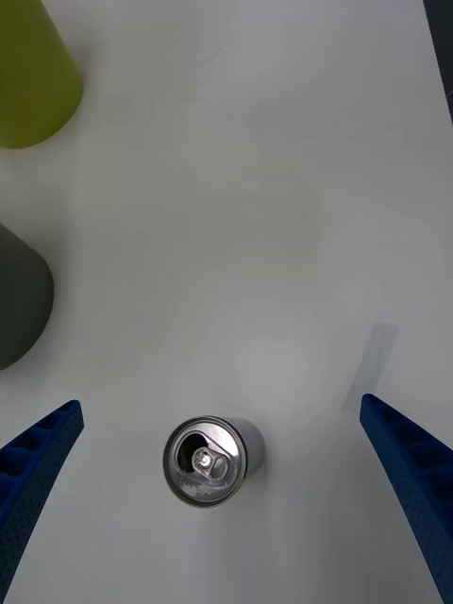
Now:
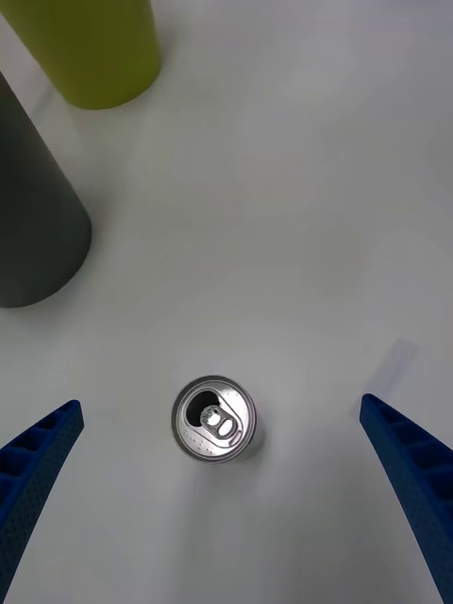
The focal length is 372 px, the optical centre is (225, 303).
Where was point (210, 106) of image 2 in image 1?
[142, 119]
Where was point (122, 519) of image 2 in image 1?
[145, 561]
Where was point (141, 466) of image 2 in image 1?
[152, 505]
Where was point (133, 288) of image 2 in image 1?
[105, 327]
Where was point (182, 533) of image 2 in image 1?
[206, 561]
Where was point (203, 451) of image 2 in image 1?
[202, 495]
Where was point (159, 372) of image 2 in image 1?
[149, 407]
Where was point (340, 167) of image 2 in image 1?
[284, 158]
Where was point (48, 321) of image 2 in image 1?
[28, 379]
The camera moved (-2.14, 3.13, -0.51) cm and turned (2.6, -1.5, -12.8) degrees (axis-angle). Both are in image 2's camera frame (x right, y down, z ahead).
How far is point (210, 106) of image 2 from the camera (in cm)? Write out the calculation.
In image 1: (142, 119)
Lens distortion: small
Without the rotation = (142, 119) rotated by (-2.6, 1.5, 12.8) degrees = (194, 128)
Parallax in y = 128 - 106 = 22 px
Pixels from centre = 128 - 303 = -175 px
Depth = (focal length * move down - pixels from centre * move ahead) / parallax = (372 * 3.13 - (-175) * (-0.51)) / 22 = (1164.36 - 89.25) / 22 = 1075.11 / 22 = 48.9 cm
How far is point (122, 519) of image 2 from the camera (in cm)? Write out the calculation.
In image 1: (145, 561)
Lens distortion: small
Without the rotation = (145, 561) rotated by (-2.6, 1.5, 12.8) degrees = (94, 561)
Parallax in y = 561 - 519 = 42 px
Pixels from centre = 561 - 303 = 258 px
Depth = (focal length * move down - pixels from centre * move ahead) / parallax = (372 * 3.13 - 258 * (-0.51)) / 42 = (1164.36 - (-131.58)) / 42 = 1295.94 / 42 = 30.9 cm
